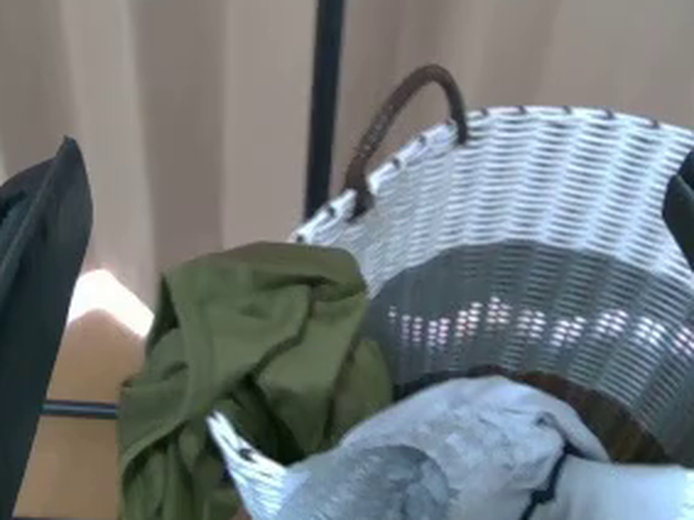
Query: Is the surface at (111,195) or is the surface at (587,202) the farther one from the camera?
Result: the surface at (111,195)
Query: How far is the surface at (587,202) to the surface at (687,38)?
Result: 307 mm
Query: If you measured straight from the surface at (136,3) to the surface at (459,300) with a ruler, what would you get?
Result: 458 mm
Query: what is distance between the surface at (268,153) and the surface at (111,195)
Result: 204 mm
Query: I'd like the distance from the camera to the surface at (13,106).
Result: 887 mm
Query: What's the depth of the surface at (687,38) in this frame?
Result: 918 mm
